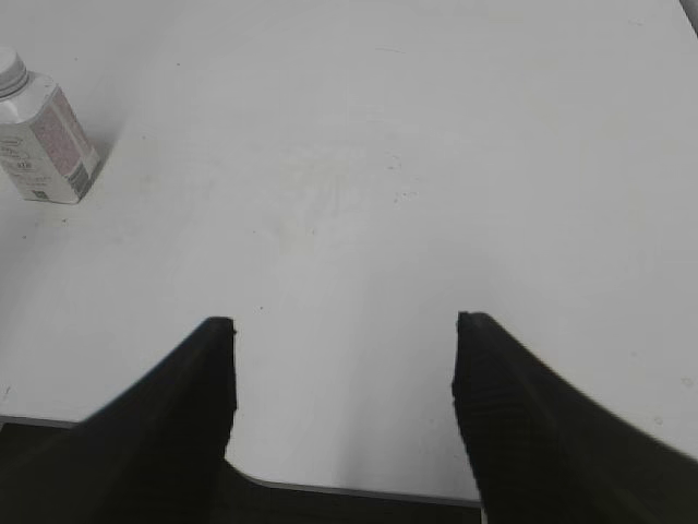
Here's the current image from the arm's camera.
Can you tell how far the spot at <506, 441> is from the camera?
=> Roughly 0.090 m
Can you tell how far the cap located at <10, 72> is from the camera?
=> Roughly 0.362 m
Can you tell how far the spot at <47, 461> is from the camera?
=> Roughly 0.068 m
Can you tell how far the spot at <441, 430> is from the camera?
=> Roughly 0.321 m
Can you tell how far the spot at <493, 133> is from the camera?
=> Roughly 0.479 m
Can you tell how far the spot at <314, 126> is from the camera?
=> Roughly 0.494 m
